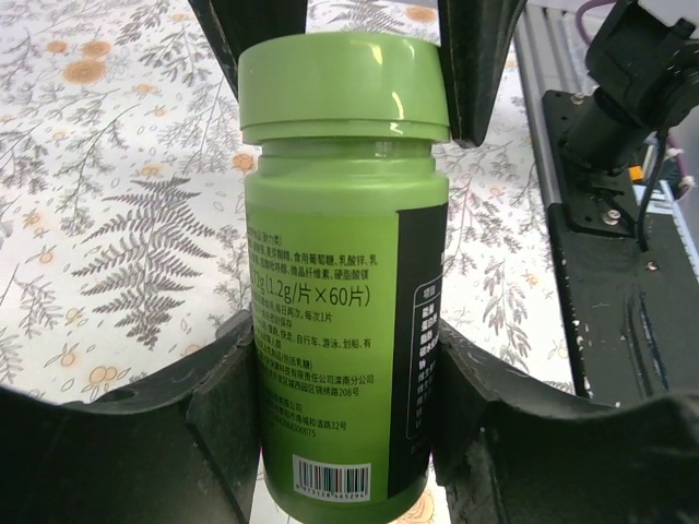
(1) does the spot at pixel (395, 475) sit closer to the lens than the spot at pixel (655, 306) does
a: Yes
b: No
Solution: a
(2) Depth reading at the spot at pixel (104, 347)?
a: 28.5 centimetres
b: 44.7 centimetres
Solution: a
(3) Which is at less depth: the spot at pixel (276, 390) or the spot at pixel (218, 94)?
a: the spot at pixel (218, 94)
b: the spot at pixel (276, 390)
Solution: b
